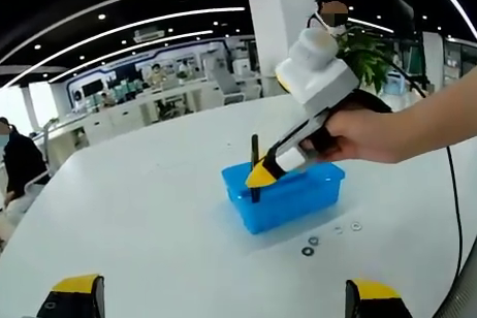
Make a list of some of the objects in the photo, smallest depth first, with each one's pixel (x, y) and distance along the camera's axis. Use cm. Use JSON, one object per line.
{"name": "blue plastic bin", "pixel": [295, 195], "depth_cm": 28.4}
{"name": "green potted plant", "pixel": [364, 57], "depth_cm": 52.6}
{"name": "white desk", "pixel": [108, 123], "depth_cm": 230.6}
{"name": "computer monitor", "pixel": [95, 87], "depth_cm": 416.9}
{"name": "computer monitor", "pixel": [126, 72], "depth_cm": 465.0}

